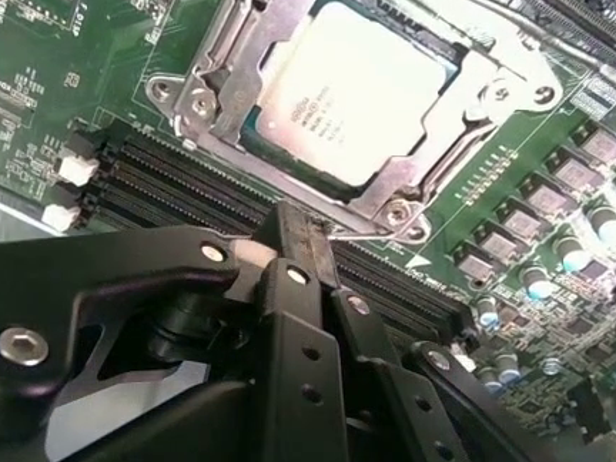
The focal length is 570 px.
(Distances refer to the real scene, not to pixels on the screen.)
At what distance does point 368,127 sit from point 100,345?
0.344 ft

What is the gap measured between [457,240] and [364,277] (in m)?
0.034

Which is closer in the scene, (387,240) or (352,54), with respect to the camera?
(352,54)

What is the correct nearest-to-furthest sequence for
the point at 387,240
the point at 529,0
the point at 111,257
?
the point at 111,257 < the point at 529,0 < the point at 387,240

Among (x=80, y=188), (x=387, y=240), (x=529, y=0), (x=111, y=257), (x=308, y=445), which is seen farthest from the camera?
(x=387, y=240)

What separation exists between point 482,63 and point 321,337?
9.6 cm

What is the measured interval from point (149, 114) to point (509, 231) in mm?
122

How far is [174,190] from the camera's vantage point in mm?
186

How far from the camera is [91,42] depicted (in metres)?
0.164

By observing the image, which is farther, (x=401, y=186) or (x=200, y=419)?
(x=401, y=186)

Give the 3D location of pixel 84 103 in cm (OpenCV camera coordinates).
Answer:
(-7.0, -4.0, 17.4)

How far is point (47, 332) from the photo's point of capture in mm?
69

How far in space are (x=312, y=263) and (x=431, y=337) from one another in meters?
0.101

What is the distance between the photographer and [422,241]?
0.197m

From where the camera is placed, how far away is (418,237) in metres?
0.198

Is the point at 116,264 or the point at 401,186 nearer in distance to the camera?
the point at 116,264

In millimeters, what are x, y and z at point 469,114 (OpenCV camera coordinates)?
(45, -32, 166)

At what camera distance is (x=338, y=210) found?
19.0 centimetres

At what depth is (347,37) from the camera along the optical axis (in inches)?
6.04

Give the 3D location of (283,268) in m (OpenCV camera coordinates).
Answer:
(-0.005, 0.008, 0.116)

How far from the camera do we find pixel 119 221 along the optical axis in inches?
7.67

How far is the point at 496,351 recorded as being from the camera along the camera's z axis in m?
0.227

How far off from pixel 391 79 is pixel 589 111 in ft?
0.194
